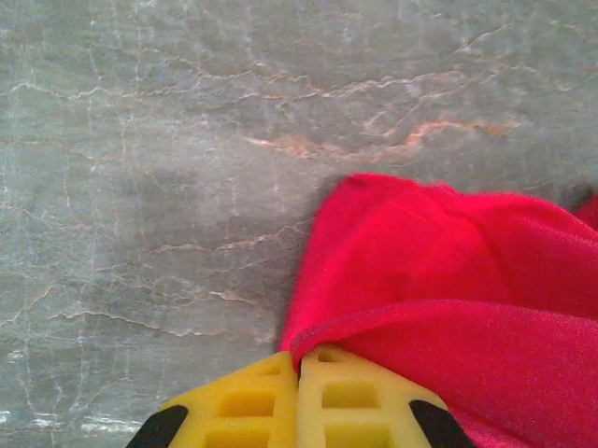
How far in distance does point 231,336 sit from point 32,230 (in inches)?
4.03

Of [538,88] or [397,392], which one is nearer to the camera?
[397,392]

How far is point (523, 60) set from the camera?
0.781ft

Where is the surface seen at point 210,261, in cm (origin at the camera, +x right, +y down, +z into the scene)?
(-4.1, 1.8, 18.2)

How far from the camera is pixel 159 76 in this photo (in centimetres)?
16.7

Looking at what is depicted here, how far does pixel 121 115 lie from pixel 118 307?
88 millimetres

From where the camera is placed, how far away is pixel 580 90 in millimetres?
258

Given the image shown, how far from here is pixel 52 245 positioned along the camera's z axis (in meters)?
0.159

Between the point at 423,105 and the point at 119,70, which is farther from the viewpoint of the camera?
the point at 423,105

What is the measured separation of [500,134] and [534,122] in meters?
0.032

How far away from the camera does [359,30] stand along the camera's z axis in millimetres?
198

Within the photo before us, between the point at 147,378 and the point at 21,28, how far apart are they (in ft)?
0.532

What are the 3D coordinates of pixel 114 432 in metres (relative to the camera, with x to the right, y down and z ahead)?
(-0.086, 0.099, 0.173)

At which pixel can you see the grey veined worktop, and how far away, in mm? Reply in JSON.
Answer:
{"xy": [140, 140], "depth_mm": 167}

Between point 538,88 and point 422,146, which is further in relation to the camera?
point 538,88

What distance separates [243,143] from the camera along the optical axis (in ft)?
0.599

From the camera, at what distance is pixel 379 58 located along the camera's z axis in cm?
20.4

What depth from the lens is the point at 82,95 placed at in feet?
0.518
